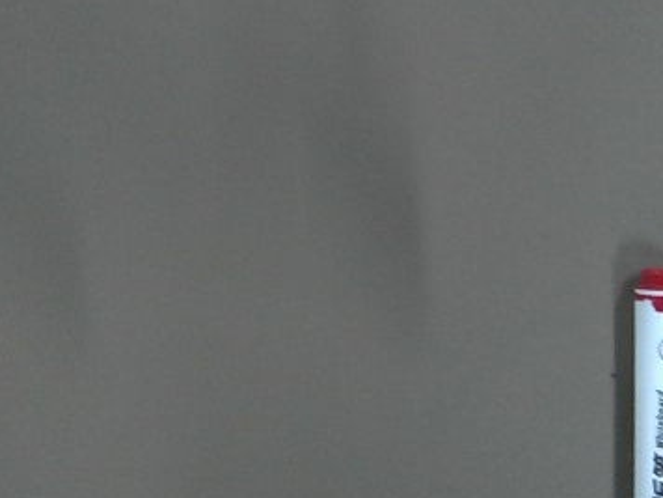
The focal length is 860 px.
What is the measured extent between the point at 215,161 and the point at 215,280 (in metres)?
0.033

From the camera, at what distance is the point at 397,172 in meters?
0.242

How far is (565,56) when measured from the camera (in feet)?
0.779

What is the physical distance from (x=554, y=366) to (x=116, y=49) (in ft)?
0.496

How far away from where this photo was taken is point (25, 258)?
25.1cm

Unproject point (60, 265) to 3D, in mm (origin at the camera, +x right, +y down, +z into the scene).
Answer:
(-74, 4, 250)

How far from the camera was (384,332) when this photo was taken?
0.244 meters

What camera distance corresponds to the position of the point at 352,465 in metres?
0.246

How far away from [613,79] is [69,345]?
170 millimetres

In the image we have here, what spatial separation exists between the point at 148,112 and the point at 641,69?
13.9 cm

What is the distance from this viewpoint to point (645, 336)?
0.227 metres

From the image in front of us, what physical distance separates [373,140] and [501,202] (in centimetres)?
4.0

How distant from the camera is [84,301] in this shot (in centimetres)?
25.0

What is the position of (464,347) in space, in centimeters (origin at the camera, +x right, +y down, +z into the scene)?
(3.8, 2.8, 24.3)

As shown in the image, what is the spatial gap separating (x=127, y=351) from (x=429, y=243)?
89mm

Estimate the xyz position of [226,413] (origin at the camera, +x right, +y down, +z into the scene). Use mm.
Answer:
(-29, 46, 248)

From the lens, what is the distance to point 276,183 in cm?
24.5

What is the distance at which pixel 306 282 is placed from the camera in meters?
0.245
